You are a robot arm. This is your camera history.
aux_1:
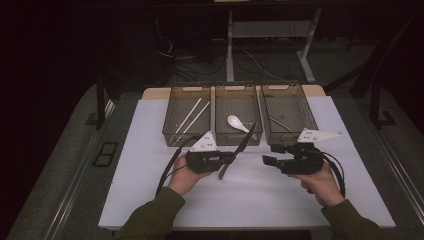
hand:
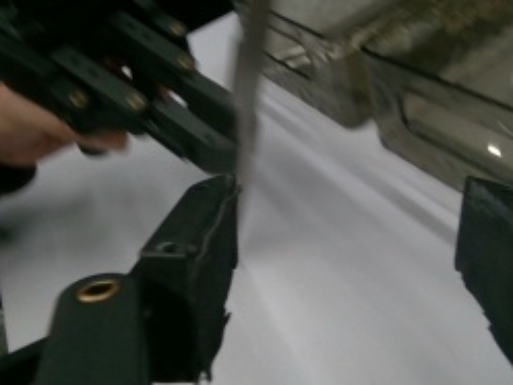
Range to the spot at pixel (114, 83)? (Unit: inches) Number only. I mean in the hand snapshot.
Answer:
7.7
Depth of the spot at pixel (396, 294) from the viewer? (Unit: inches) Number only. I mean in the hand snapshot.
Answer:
8.8
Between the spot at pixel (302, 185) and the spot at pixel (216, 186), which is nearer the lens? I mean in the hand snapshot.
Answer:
spot at pixel (216, 186)
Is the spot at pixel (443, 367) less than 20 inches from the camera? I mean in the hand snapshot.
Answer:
yes
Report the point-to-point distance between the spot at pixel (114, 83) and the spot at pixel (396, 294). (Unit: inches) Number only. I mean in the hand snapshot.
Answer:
6.5
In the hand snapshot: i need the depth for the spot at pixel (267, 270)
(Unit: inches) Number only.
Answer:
10.3
